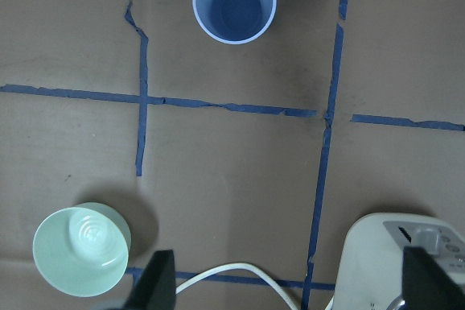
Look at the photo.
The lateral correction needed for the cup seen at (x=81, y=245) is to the left.
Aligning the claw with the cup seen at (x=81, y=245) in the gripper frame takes 25 cm to the left and 14 cm down.
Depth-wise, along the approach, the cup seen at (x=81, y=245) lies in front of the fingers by 33 cm.
